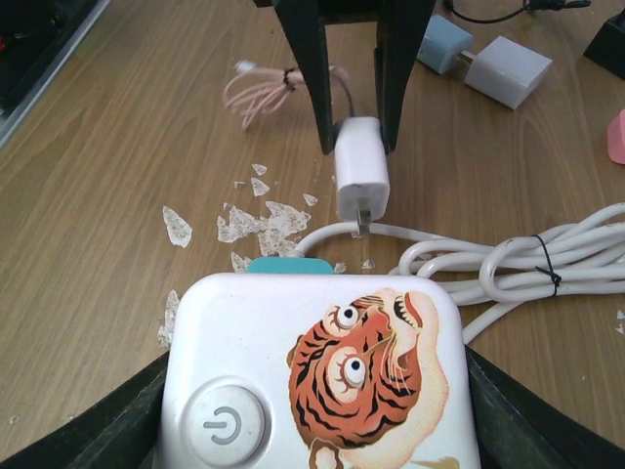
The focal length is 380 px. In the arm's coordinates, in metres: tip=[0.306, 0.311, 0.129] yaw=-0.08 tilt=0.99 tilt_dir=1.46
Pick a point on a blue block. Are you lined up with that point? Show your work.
Blue block: pixel (445, 39)
Spot straight below the gripper: (315, 367)
Gap right in the image ≈ 0.122 m
Gap up in the image ≈ 0.297 m
Image right, in the arm's axes = (cos(yaw), sin(yaw)) = (cos(-0.08), sin(-0.08)) = (0.997, -0.080)
Image up, in the arm's axes = (-sin(yaw), cos(yaw)) = (0.080, 0.997)
Move = gap right * image right + gap up * image up = 0.122 * (0.997, -0.080) + 0.297 * (0.080, 0.997) = (0.145, 0.286) m
New position = tip + move = (0.306, 0.311) + (0.145, 0.286) = (0.451, 0.597) m
Length of the move = sqrt(0.145^2 + 0.286^2) = 0.321 m
Lined up (within 0.02 m)? 0.321 >= 0.02, so no
